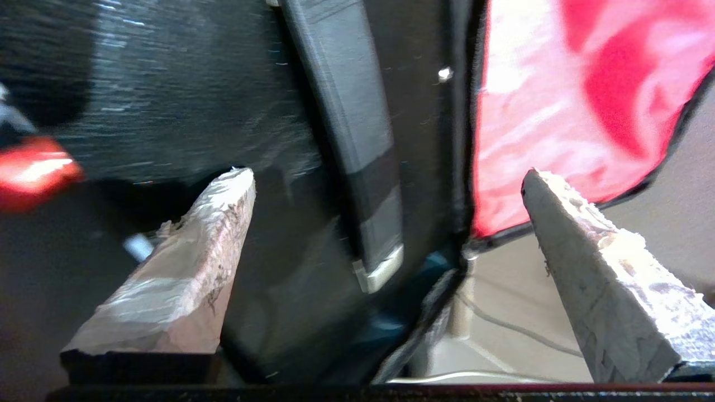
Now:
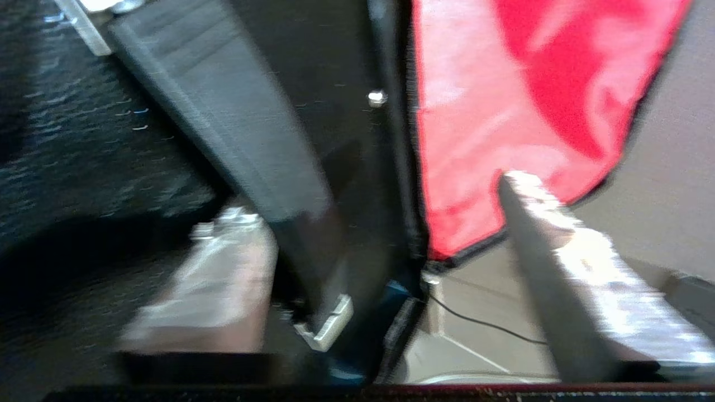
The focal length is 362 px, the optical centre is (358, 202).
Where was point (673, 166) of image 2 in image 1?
out of view
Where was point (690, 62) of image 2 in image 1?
out of view
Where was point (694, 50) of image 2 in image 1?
out of view
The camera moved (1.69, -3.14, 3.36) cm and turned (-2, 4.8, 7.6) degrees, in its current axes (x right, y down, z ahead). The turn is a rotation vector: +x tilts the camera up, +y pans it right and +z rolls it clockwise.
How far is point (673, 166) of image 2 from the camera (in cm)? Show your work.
Match in image 1: out of view, so can't triangulate
Depth ≈ 27.8 cm
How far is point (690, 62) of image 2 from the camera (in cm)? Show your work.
Match in image 1: out of view, so can't triangulate
Depth ≈ 23.2 cm
